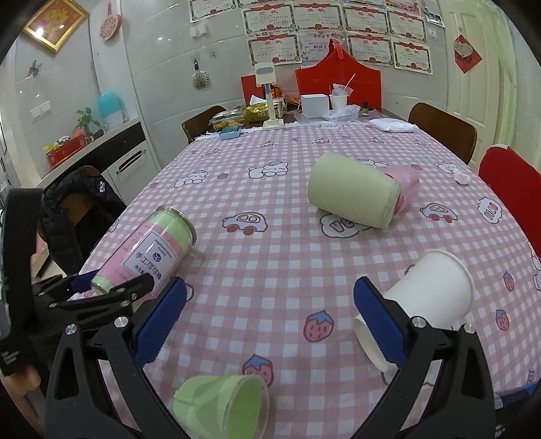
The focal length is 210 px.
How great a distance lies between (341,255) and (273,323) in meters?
0.106

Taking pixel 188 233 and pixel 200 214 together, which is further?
pixel 200 214

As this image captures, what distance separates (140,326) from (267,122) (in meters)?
0.721

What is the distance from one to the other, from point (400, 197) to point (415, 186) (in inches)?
2.11

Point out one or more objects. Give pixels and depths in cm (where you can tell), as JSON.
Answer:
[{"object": "pale green cup", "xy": [351, 194], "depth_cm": 22.3}, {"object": "short green-lined clear cup", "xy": [223, 402]}, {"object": "table", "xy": [271, 169], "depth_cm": 40.9}, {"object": "white stand", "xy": [271, 101], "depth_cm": 62.7}, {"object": "white packet", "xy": [395, 124], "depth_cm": 52.6}, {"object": "white paper cup", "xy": [429, 290], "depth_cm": 10.7}]

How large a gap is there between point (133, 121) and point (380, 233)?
1.516m

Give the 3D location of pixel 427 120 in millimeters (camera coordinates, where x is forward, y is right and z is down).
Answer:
(623, 675, -428)

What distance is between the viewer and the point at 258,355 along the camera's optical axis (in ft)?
0.500

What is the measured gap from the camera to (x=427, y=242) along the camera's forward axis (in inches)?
8.23

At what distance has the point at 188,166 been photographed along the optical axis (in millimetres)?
504

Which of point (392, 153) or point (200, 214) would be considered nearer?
point (200, 214)

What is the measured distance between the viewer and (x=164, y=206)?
229 mm

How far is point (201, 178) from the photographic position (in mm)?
432

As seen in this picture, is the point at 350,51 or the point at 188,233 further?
the point at 350,51

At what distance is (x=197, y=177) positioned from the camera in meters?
0.436

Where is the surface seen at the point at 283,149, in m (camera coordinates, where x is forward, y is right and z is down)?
(0.486, 0.035, -0.173)

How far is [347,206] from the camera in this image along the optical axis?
0.234 m

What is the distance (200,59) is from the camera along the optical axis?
897 millimetres
